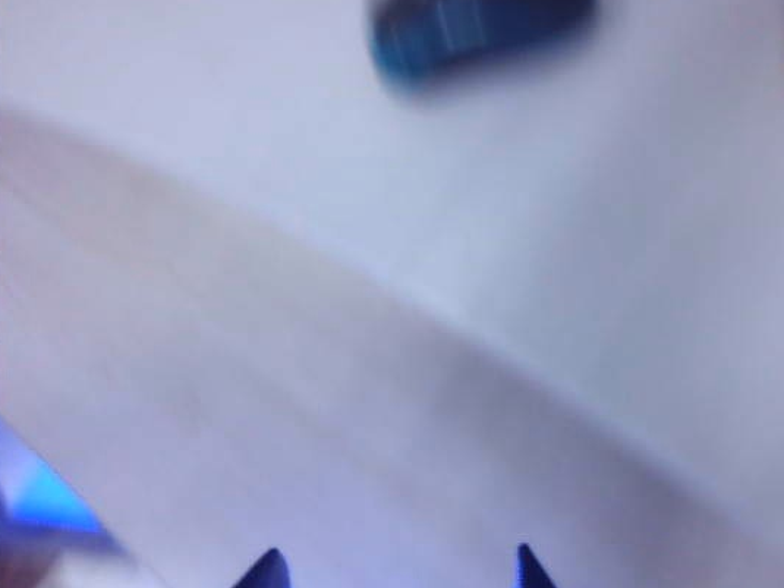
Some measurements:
> How far vertically does the blue-and-black mouse sit from the gripper's forward line, in the gripper's own frame (meters)? Positive means up.
0.041
> How far should the hand move laterally to line up with the blue-and-black mouse (meters)? Use signs: + is left.
-0.010
> Compute the distance along the gripper's forward axis from the finger tips to the blue-and-black mouse. Report lengths in meters.
0.210
